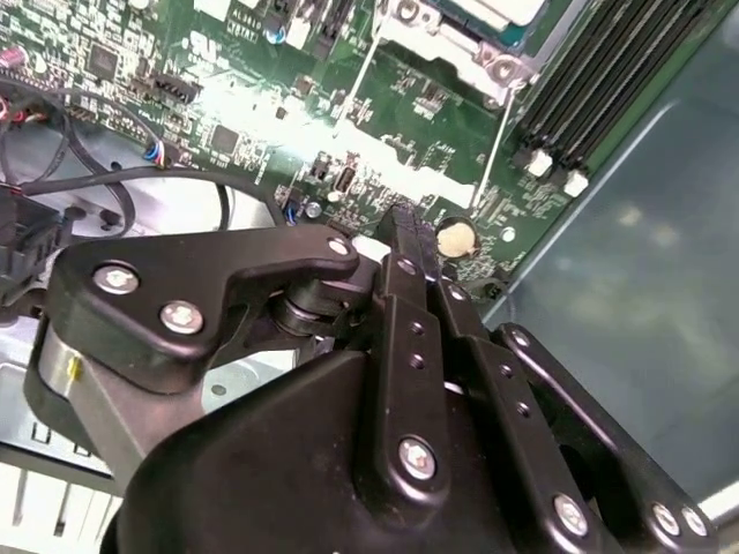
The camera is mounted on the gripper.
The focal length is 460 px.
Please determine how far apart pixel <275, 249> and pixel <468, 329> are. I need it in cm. about 5.0 centimetres
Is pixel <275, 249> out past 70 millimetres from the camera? yes
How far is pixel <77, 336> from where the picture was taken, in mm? about 68 millimetres
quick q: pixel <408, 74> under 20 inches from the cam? yes
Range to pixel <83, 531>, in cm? about 43.6 centimetres
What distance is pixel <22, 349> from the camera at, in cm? about 18.3 centimetres
